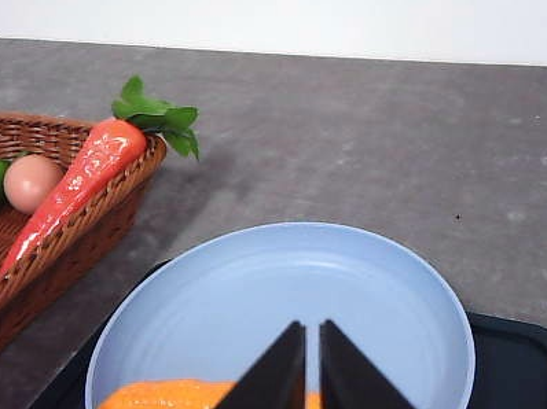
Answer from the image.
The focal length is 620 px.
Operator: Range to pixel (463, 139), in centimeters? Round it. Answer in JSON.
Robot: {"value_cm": 53}
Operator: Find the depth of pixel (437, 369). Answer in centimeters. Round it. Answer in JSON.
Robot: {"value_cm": 32}
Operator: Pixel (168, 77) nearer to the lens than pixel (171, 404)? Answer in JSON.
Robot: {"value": false}
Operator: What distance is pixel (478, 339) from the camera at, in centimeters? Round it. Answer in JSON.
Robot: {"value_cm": 34}
